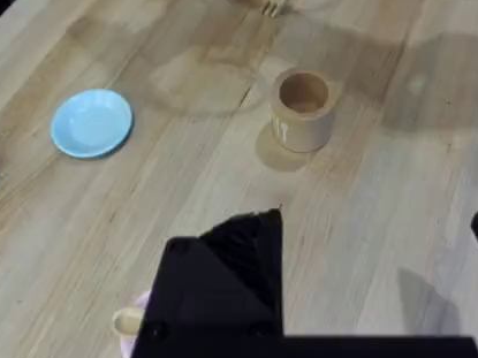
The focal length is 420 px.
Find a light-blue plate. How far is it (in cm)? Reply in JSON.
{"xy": [93, 117], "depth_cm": 42.4}
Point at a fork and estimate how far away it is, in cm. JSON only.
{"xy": [275, 2], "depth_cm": 48.3}
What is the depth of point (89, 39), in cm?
47.5
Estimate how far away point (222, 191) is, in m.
0.392
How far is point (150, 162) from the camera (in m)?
0.407
